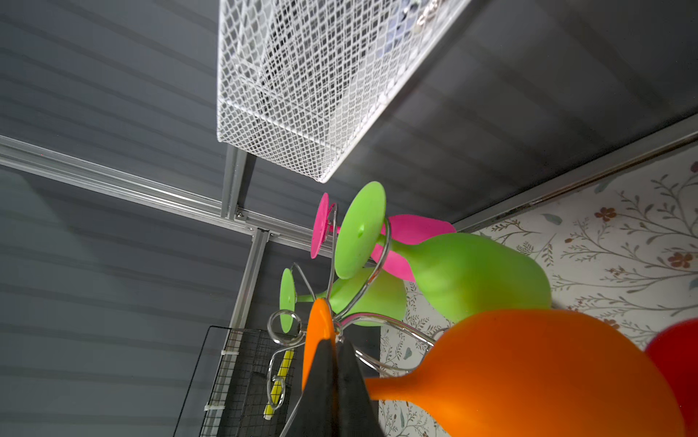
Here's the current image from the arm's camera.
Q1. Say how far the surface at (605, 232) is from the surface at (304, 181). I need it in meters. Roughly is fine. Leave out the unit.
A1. 0.45

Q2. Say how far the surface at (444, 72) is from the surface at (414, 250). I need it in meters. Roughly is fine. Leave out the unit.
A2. 0.20

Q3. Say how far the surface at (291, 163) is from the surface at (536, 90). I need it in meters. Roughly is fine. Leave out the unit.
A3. 0.29

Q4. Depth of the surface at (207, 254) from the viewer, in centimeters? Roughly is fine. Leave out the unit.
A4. 59

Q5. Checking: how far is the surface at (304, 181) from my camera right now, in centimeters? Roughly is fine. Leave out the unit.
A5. 49

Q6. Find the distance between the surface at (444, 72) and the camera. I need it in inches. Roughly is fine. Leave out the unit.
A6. 11

